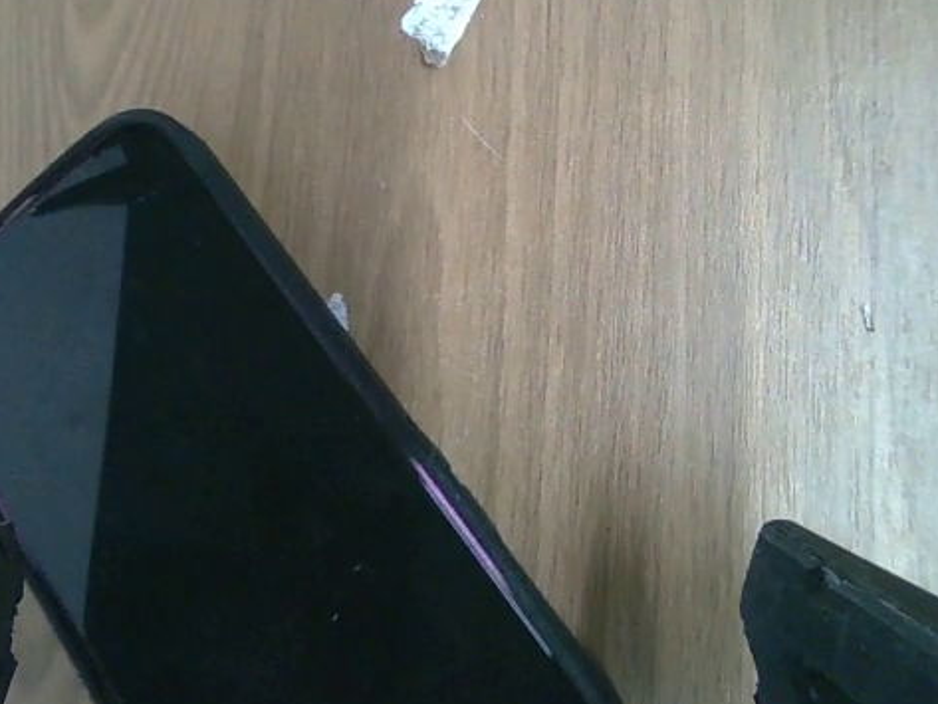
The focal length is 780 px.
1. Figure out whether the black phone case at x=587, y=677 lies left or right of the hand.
right
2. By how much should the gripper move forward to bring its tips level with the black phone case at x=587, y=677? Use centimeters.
1.3
